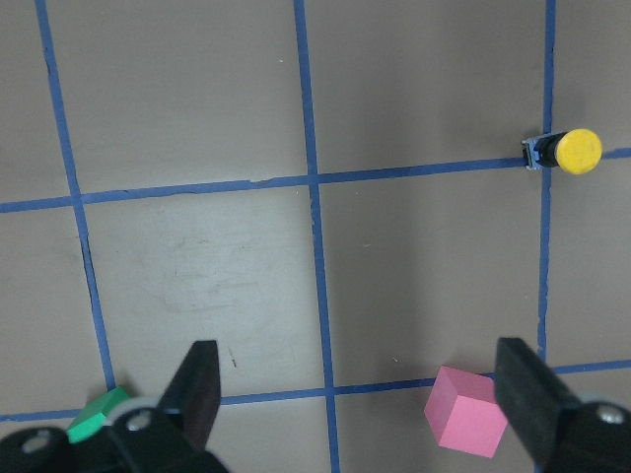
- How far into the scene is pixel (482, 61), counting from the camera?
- 0.450 m
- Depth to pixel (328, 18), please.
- 0.437 m
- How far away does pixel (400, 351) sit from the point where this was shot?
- 0.512 m
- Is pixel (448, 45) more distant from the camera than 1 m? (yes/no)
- no
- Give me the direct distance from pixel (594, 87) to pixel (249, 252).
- 0.386 m
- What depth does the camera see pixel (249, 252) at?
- 0.483 m
